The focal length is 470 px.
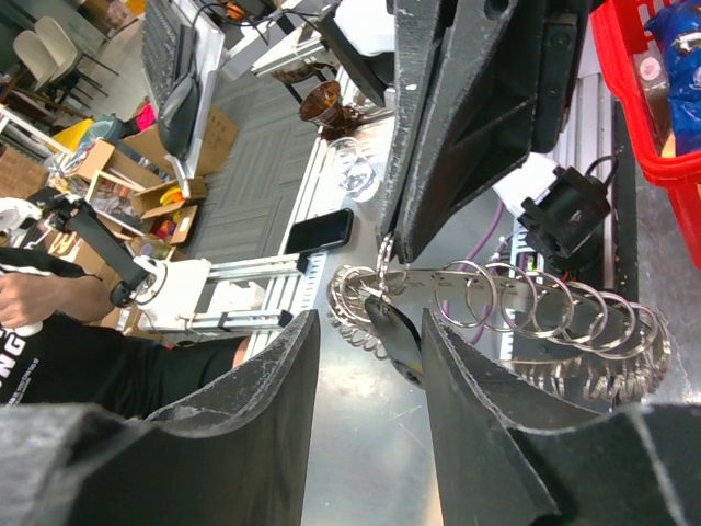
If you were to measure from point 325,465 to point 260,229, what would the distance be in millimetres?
1871

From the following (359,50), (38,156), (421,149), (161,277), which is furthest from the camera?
(38,156)

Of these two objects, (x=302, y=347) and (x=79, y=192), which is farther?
(x=79, y=192)

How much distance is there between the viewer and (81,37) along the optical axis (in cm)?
476.1

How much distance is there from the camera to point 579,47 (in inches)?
6.64

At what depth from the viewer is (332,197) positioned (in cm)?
92.4

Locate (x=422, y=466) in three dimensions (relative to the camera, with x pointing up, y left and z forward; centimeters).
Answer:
(-25.3, -9.0, 58.0)

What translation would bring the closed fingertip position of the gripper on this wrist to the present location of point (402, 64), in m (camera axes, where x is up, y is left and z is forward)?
(0.082, -0.011, 0.002)

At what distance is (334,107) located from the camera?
0.950m

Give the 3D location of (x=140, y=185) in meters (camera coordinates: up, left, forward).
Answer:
(0.486, 1.312, 3.032)

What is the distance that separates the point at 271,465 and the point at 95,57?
18.803ft

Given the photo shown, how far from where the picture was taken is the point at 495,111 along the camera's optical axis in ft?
0.548

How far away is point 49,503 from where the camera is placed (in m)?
0.032

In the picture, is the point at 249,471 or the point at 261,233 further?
the point at 261,233

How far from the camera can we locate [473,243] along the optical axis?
2.259ft

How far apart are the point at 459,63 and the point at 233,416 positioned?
12.0cm

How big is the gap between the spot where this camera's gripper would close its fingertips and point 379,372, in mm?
549

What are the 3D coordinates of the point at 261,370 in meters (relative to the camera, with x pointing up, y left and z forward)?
(-0.022, 0.018, 0.097)

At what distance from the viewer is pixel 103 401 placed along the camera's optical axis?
0.965 m

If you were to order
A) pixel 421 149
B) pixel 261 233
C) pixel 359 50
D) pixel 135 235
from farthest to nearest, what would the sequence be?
1. pixel 135 235
2. pixel 261 233
3. pixel 359 50
4. pixel 421 149

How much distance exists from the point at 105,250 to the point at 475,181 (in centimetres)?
87.5

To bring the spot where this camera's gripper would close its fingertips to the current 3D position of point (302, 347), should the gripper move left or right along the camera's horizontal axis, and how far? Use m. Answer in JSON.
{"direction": "left", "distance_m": 0.017}

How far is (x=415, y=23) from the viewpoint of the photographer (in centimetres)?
14.9

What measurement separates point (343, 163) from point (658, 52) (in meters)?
0.570

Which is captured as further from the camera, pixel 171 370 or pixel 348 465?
pixel 171 370

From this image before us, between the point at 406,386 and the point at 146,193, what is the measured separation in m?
2.701

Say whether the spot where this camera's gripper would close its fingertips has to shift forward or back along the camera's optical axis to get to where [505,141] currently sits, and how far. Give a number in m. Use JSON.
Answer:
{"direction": "forward", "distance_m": 0.035}
